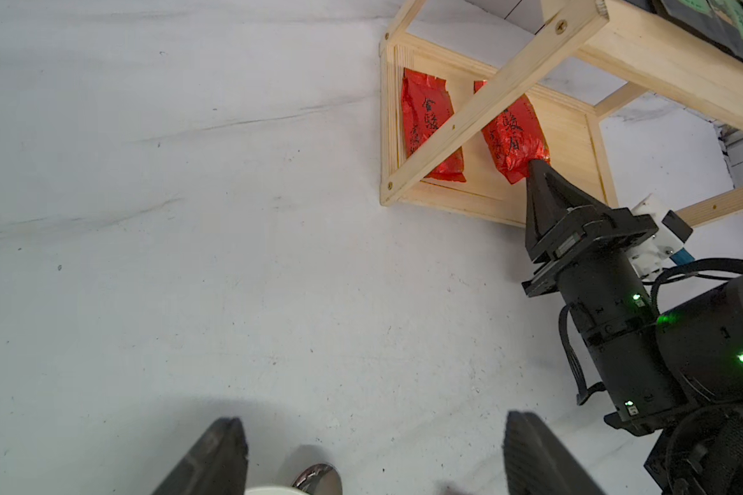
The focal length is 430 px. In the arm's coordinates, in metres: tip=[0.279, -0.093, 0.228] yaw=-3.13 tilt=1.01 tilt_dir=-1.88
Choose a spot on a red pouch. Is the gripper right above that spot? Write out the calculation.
Red pouch: pixel (515, 137)
Going straight down, the gripper lands at: (207, 423)
Offset right in the picture ~ 0.233 m
Offset up in the picture ~ 0.223 m
Picture right, in the arm's axes = (cos(yaw), sin(yaw)) = (cos(-3.13), sin(-3.13)) = (-1.000, -0.012)
Picture up, in the arm's axes = (-sin(yaw), cos(yaw)) = (0.012, -1.000)
Move = offset right * picture right + offset up * picture up = 0.233 * (-1.000, -0.012) + 0.223 * (0.012, -1.000) = (-0.230, -0.226) m
New position = tip + move = (0.279, -0.093) + (-0.230, -0.226) = (0.049, -0.319) m
Distance to move = sqrt((-0.230)**2 + (-0.226)**2) = 0.322 m
Lined up (within 0.02 m)? 0.322 >= 0.02, so no
